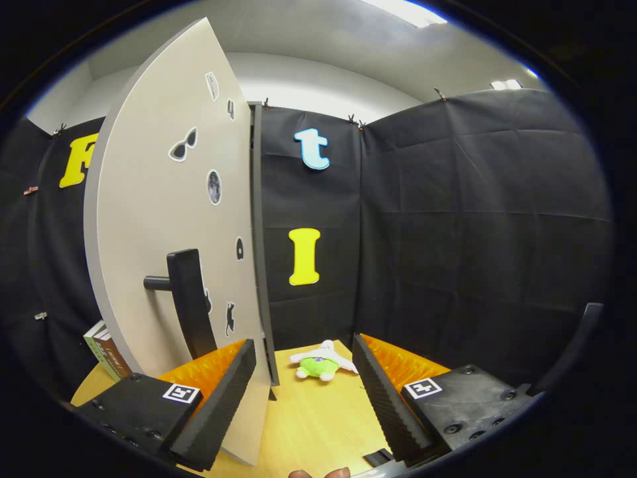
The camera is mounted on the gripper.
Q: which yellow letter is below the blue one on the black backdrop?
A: The letter I
Q: Tell me the distance from the viewpoint to the plush toy located at x=322, y=364. Report lengths in cm.
A: roughly 68.5 centimeters
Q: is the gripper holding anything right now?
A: No, the jaws are open with nothing between them.
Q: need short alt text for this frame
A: Open gripper facing a white door with stickers
